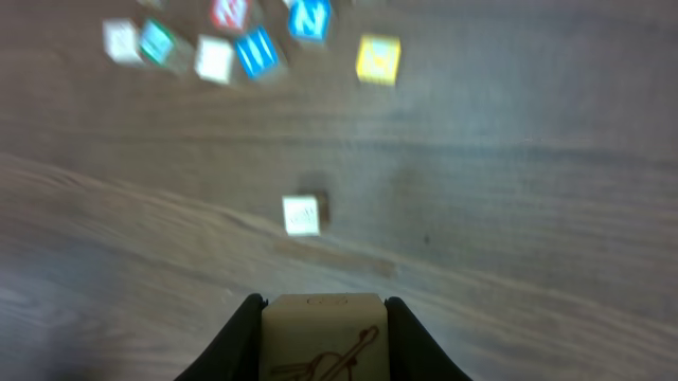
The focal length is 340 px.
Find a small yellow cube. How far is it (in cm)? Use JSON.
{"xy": [379, 47], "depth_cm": 26.4}
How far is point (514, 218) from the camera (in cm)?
28.3
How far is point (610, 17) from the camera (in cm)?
25.7
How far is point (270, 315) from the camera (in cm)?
8.1
